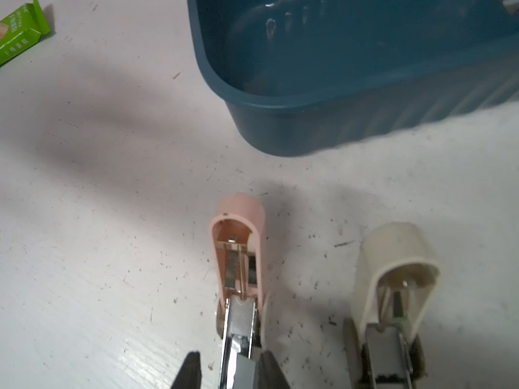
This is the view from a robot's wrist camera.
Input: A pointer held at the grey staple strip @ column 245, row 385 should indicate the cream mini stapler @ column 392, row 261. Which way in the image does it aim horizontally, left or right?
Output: right
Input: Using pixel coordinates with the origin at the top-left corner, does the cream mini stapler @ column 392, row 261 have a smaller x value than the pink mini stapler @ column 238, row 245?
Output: no
